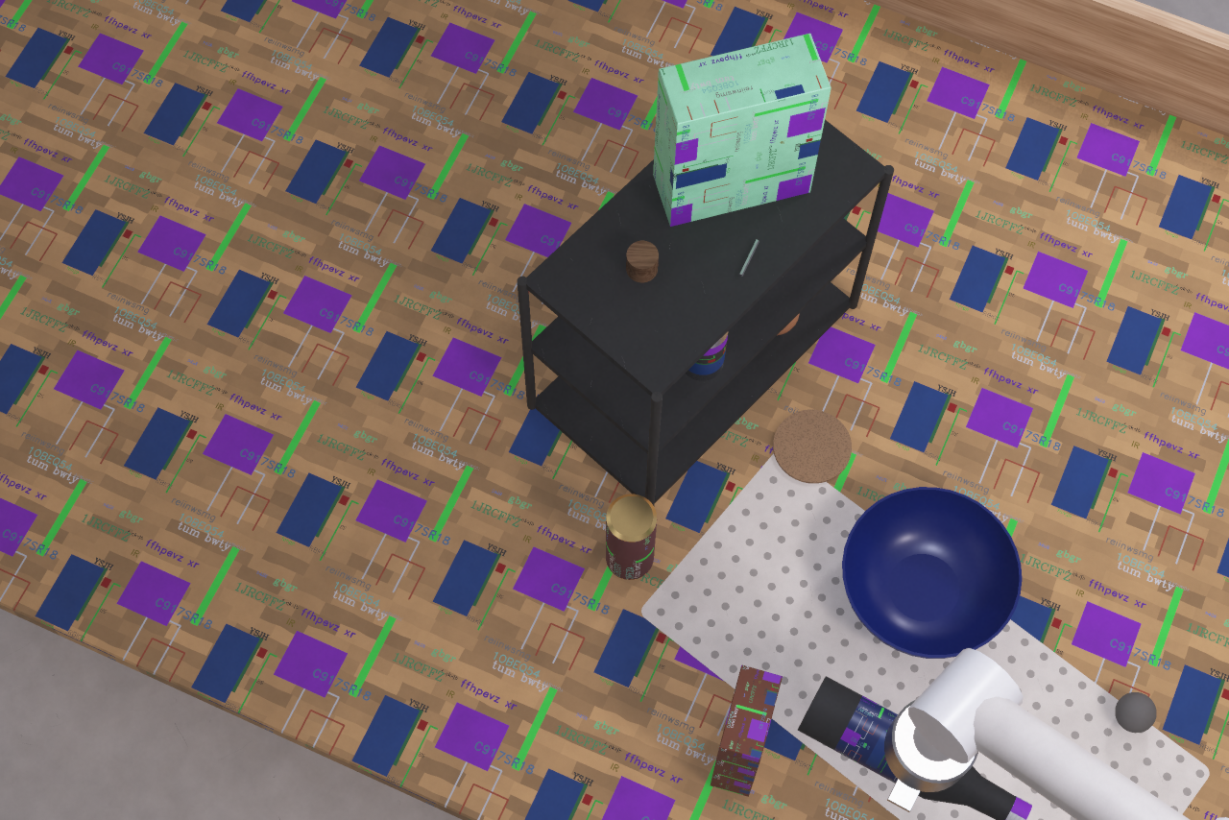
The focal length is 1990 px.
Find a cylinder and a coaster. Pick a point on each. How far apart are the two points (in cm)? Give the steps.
Cylinder: at (641, 261), depth ≈ 195.4 cm
Coaster: at (812, 446), depth ≈ 224.3 cm
Gap in the image plane ≈ 27.1 cm
Depth gap = 224.3 - 195.4 = 28.9 cm
Straight-line distance = sqrt(gap in the image plane^2 + depth gap^2) = sqrt(27.1^2 + 28.9^2) = 39.6 cm
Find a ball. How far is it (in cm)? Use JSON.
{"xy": [1135, 712], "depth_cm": 208.8}
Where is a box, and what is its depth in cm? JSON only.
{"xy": [745, 730], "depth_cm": 194.6}
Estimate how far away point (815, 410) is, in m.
2.261
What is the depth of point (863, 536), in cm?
217.1
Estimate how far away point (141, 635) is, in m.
2.155
